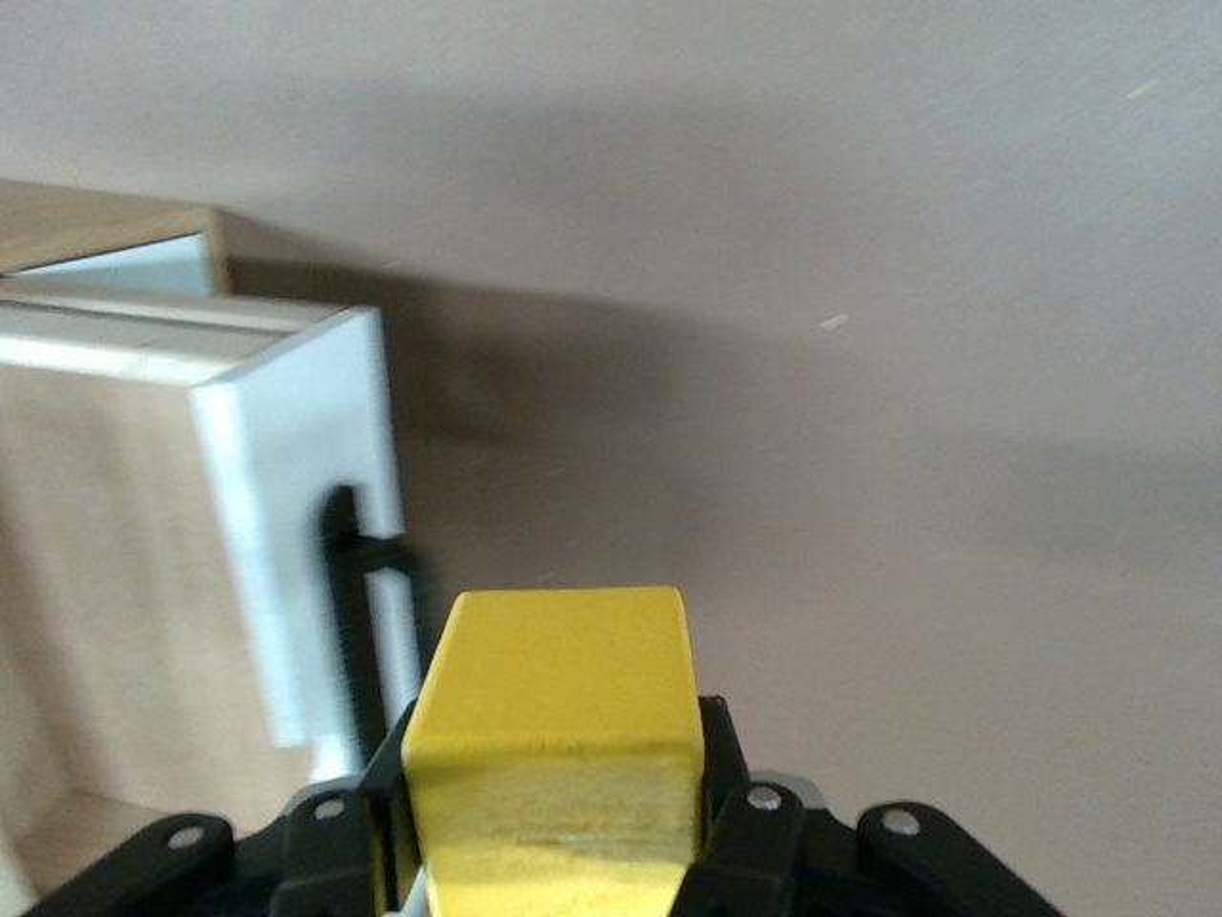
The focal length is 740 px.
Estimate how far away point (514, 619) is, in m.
0.15
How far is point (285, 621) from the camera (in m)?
0.24
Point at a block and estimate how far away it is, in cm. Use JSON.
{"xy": [554, 744], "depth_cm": 11.9}
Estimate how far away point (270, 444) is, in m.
0.22
